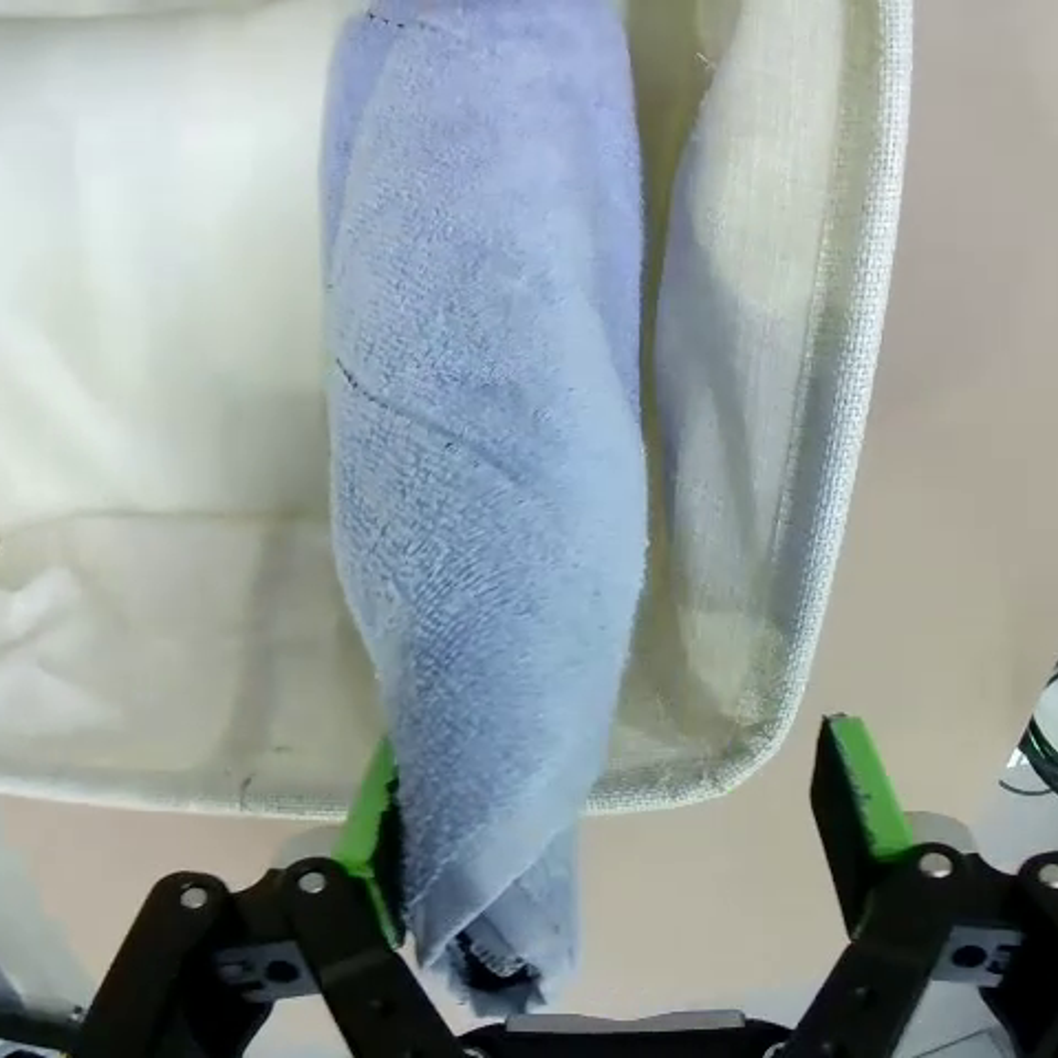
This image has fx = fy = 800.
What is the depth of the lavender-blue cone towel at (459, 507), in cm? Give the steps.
Actual size ≈ 5.6 cm
Edges: (334, 509), (645, 505)
Size in pixels = √((645 - 334)² + (509 - 505)²) = 311 px
Distance from the camera = focal length × actual size / size in pixels = 800 × 5.6 / 311 = 14.4 cm
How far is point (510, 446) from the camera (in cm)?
13.6
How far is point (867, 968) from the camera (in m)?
0.080
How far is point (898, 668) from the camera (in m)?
0.392
